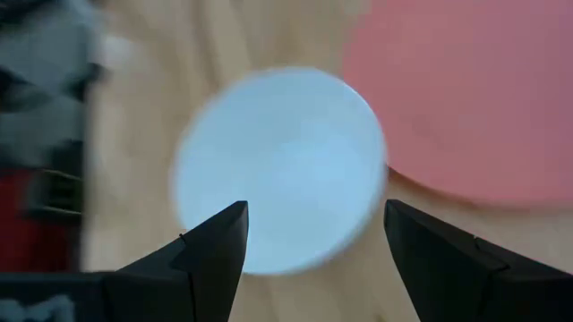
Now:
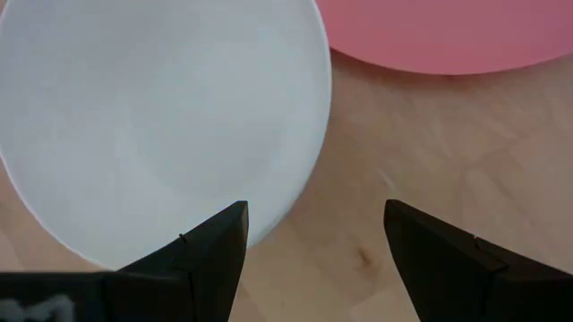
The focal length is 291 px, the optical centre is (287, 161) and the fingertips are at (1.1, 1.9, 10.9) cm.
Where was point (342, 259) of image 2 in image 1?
[362, 317]
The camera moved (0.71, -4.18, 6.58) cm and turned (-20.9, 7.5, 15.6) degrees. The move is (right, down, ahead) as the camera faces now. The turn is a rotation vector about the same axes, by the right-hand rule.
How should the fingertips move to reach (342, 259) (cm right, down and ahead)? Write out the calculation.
Same point in image 1: (362, 317)
Lens distortion: small
Without the rotation = (362, 317) rotated by (20.9, -7.5, -15.6) degrees = (338, 180)
Parallax in y = 180 - 259 = -79 px
Pixels from centre = 180 - 161 = 19 px
Depth = (focal length * move down - pixels from centre * move ahead) / parallax = (291 * (-4.18) - 19 * 6.58) / (-79) = (-1216.38 - 125.02) / (-79) = -1341.4 / (-79) = 17.0 cm
Right of the camera = (x - centre x) * depth / focal length = (342 - 287) * 17.0 / 291 = 3.2 cm
Down from the camera = (y - centre y) * depth / focal length = (259 - 161) * 17.0 / 291 = 5.7 cm
Offset = (right, down, depth) - fingertips = (3.2, 5.7, 17.0) - (1.1, 1.9, 10.9) = (2.1, 3.8, 6.1) cm
Would closing now pinch that exact spot? no
